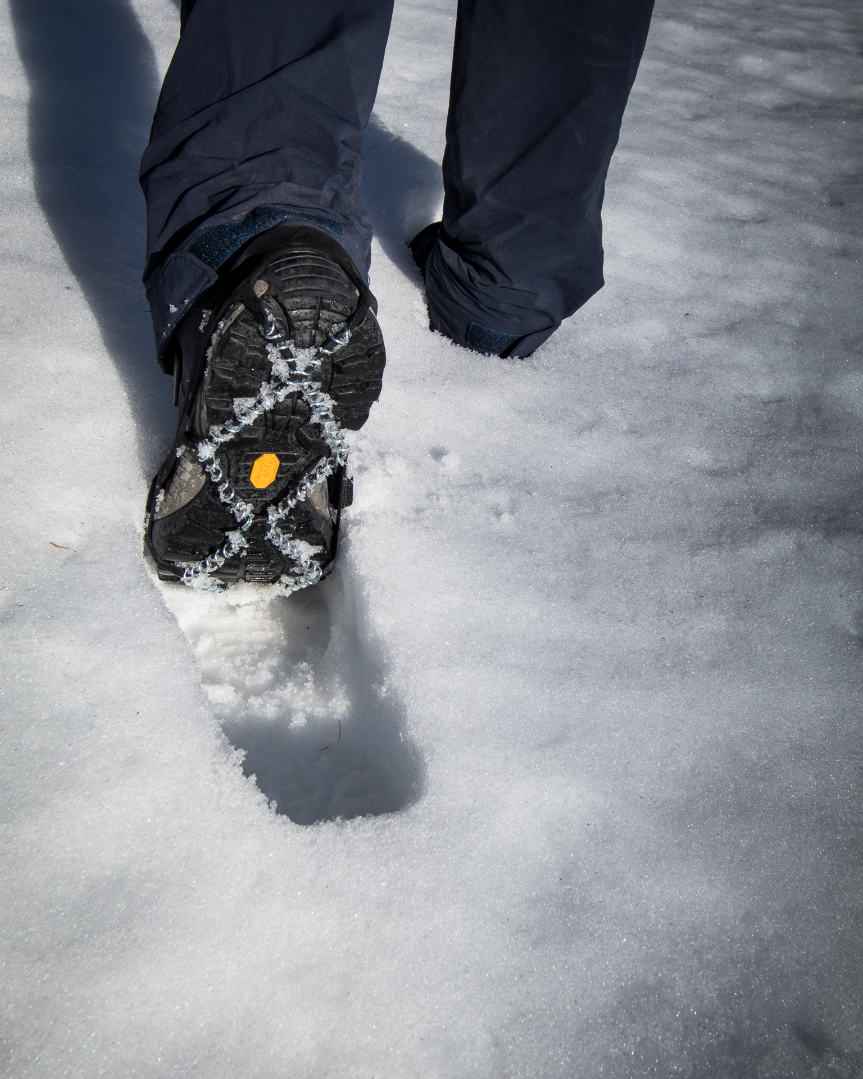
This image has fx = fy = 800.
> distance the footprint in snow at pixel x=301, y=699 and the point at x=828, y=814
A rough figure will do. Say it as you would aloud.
thirty-four centimetres
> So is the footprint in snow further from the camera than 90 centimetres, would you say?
no
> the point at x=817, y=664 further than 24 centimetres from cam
yes
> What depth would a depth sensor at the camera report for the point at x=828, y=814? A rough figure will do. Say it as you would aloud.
fifty centimetres
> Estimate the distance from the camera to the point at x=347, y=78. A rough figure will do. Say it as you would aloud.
forty-seven centimetres
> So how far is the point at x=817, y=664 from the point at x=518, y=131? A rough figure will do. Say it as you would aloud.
forty-three centimetres
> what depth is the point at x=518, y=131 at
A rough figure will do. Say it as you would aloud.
fifty-six centimetres
